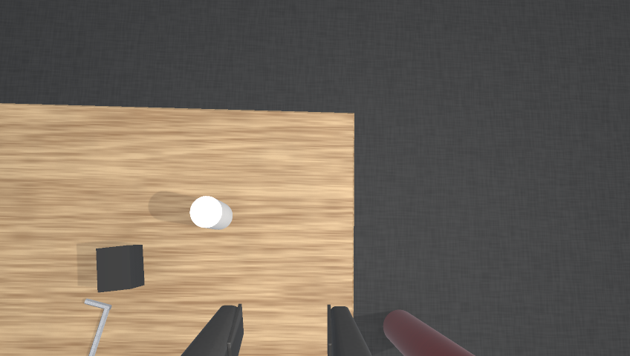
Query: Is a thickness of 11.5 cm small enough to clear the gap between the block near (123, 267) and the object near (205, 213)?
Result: No
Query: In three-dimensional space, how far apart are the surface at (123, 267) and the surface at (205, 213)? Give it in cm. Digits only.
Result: 10.6
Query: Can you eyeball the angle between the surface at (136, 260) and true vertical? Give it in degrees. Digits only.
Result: 0
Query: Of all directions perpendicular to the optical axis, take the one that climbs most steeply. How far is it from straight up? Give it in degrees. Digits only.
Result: 81
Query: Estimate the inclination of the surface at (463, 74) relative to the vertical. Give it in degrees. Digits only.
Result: 90
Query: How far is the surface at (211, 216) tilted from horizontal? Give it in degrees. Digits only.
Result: 0
